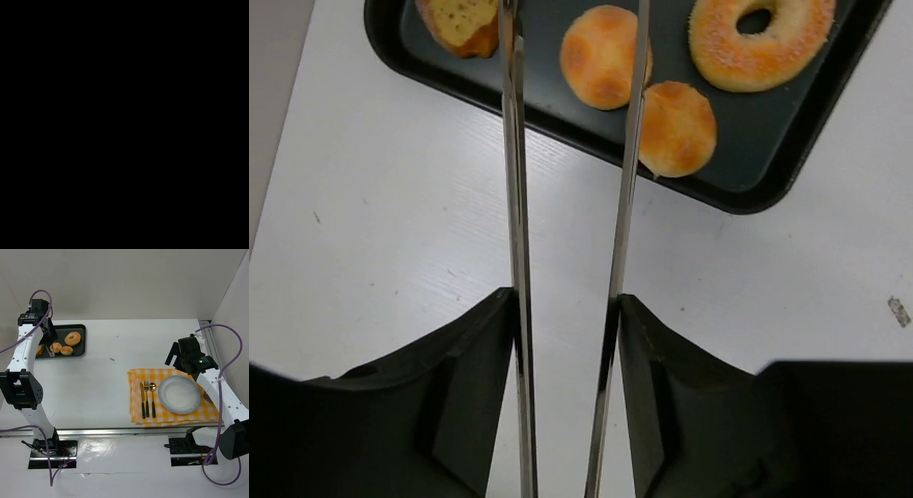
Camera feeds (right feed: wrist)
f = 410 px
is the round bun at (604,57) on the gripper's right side Yep.
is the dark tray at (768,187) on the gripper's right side Yep.
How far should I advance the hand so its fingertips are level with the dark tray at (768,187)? Around 16.1cm.
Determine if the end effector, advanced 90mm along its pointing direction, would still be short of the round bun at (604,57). Yep.
